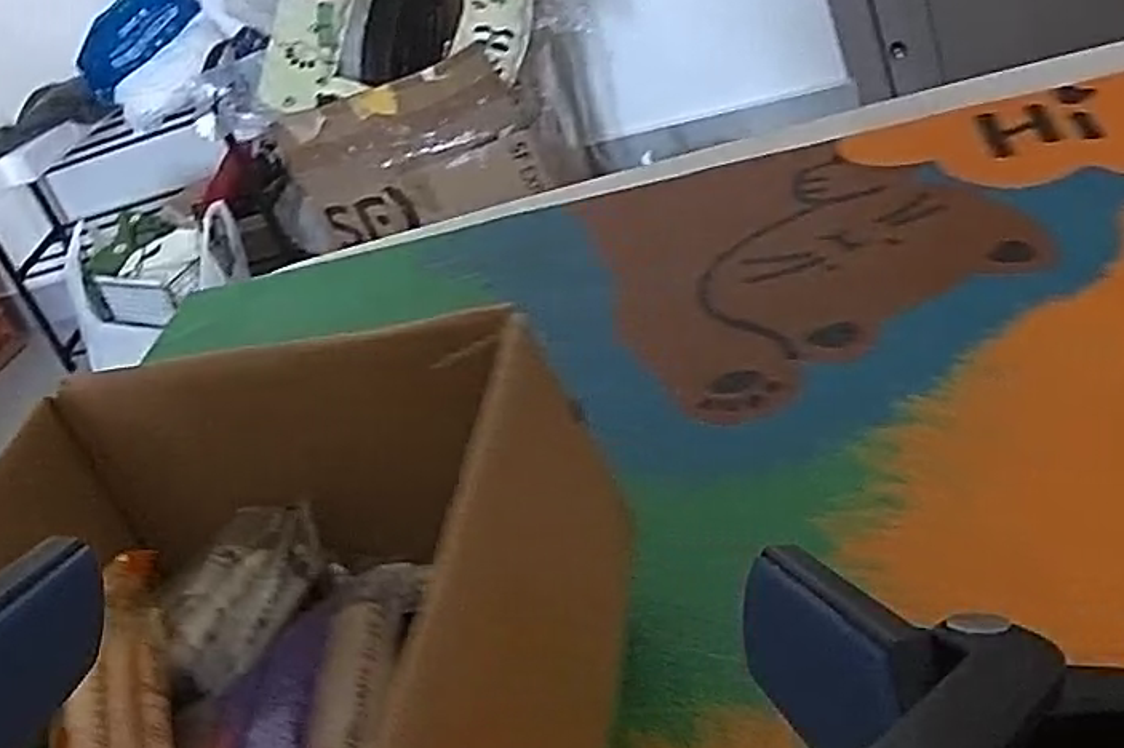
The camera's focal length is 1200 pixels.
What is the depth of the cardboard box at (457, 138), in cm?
187.2
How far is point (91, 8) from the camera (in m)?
2.15
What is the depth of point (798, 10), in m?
1.86
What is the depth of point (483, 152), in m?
1.77
